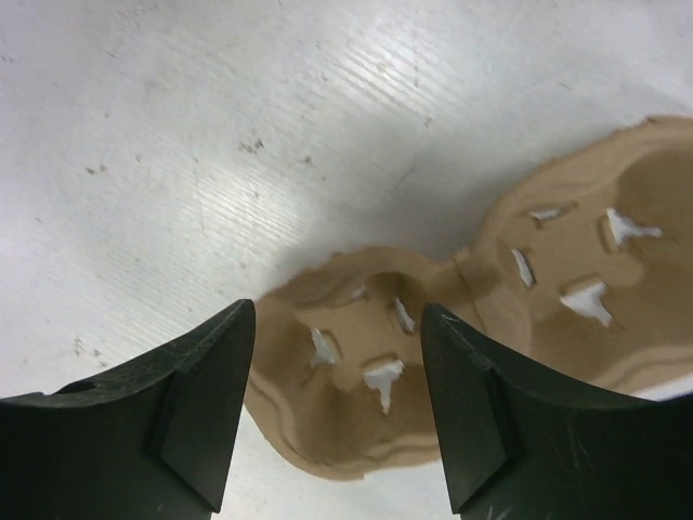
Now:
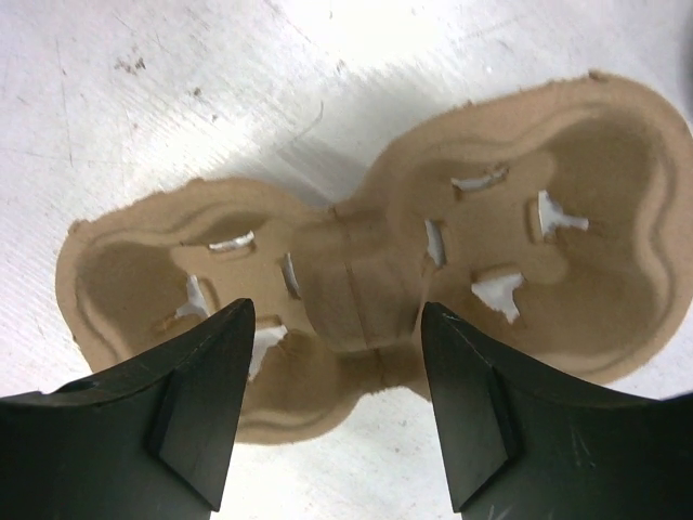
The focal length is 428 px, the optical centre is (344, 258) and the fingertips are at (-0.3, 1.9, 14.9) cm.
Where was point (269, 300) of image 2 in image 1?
[384, 339]
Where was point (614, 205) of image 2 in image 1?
[682, 213]
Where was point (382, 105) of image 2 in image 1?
[467, 150]
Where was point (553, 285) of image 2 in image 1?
[634, 287]
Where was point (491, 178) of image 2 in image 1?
[564, 206]
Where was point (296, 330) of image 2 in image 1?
[411, 363]
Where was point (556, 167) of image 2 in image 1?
[619, 188]
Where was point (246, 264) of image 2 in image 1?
[361, 312]
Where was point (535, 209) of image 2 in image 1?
[607, 225]
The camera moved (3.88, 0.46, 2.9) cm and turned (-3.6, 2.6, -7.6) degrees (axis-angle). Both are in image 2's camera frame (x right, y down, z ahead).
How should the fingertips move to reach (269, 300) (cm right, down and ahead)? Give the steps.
In image 1: (384, 339)
Lens distortion: small
Without the rotation = (384, 339) rotated by (3.6, -2.6, 7.6) degrees = (355, 315)
Parallax in x = 355 - 269 = 86 px
Pixels from centre = 355 - 344 = 11 px
Depth = (focal length * move right - pixels from centre * move ahead) / parallax = (428 * 3.88 - 11 * 2.9) / 86 = (1660.64 - 31.9) / 86 = 1628.74 / 86 = 18.9 cm
Right of the camera = (x - centre x) * depth / focal length = (269 - 344) * 18.9 / 428 = -3.3 cm
Down from the camera = (y - centre y) * depth / focal length = (300 - 258) * 18.9 / 428 = 1.9 cm
Offset = (right, down, depth) - fingertips = (-3.3, 1.9, 18.9) - (-0.3, 1.9, 14.9) = (-3.0, 0.0, 4.0) cm
Between the fingers? no
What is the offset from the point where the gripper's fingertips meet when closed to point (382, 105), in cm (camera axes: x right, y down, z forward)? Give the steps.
In image 1: (467, 150)
Lens distortion: small
Without the rotation = (467, 150) rotated by (3.6, -2.6, 7.6) degrees = (463, 139)
Parallax in x = 463 - 382 = 81 px
Pixels from centre = 463 - 344 = 119 px
Depth = (focal length * move right - pixels from centre * move ahead) / parallax = (428 * 3.88 - 119 * 2.9) / 81 = (1660.64 - 345.1) / 81 = 1315.54 / 81 = 16.2 cm
Right of the camera = (x - centre x) * depth / focal length = (382 - 344) * 16.2 / 428 = 1.4 cm
Down from the camera = (y - centre y) * depth / focal length = (105 - 258) * 16.2 / 428 = -5.8 cm
Offset = (right, down, depth) - fingertips = (1.4, -5.8, 16.2) - (-0.3, 1.9, 14.9) = (1.7, -7.7, 1.3) cm
Between the fingers? no
